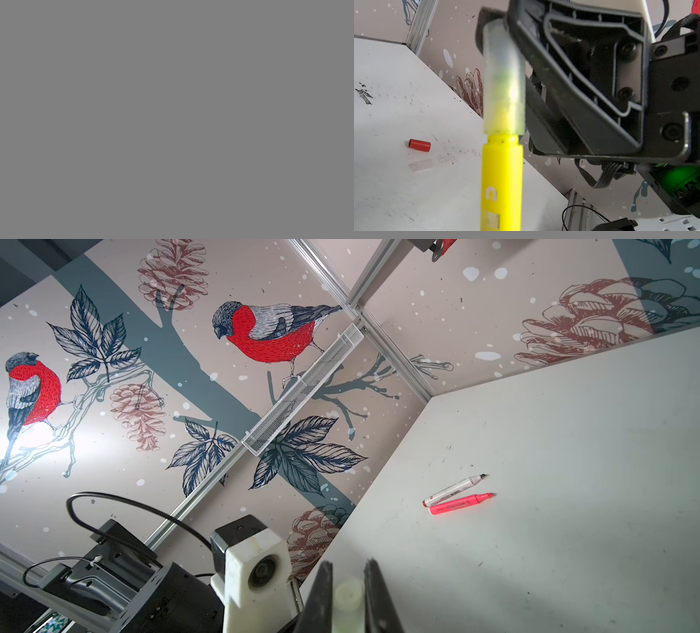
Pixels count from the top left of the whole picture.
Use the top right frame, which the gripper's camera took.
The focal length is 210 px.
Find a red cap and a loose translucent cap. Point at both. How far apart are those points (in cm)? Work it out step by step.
Red cap: at (419, 145), depth ~ 40.2 cm
Loose translucent cap: at (421, 165), depth ~ 38.5 cm
Difference across the image ~ 3.5 cm
Depth difference = 40.2 - 38.5 = 1.7 cm
Distance = sqrt(difference across the image**2 + depth difference**2) = sqrt(3.5**2 + 1.7**2) = 3.9 cm
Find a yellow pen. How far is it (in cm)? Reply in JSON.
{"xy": [501, 204], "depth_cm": 7.0}
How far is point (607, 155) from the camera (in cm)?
10.4
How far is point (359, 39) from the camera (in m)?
0.574
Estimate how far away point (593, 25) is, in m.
0.088
